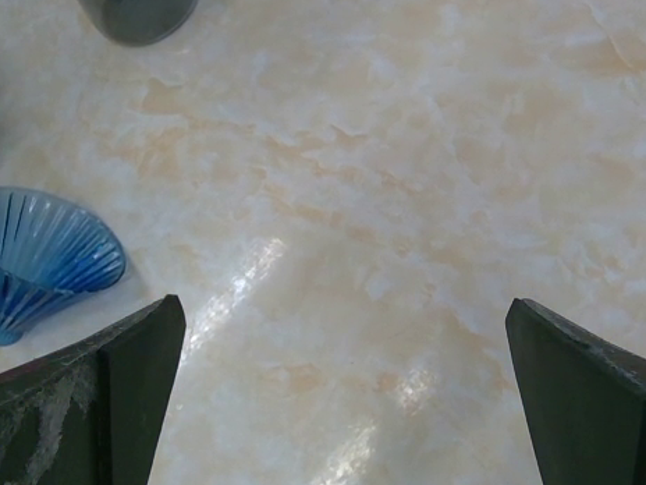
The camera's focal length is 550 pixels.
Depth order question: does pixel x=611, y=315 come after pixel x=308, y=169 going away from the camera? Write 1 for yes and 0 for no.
0
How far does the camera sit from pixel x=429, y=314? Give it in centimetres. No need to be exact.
31 cm
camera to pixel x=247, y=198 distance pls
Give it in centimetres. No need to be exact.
36 cm
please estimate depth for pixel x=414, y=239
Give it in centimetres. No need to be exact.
32 cm
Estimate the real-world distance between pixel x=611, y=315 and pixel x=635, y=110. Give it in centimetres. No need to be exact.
13 cm
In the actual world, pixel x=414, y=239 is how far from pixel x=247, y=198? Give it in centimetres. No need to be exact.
11 cm
